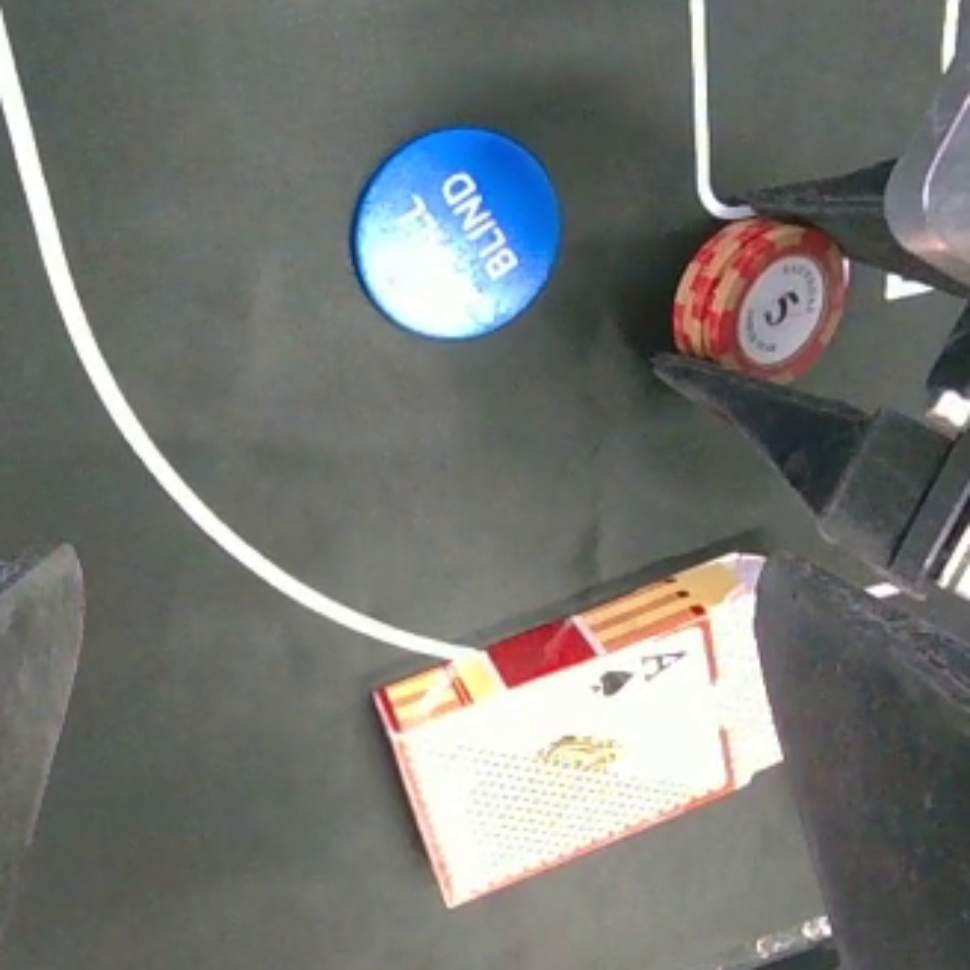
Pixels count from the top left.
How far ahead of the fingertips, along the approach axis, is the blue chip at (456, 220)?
0.127 m ahead.
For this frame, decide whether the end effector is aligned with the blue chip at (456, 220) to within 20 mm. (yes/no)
No.
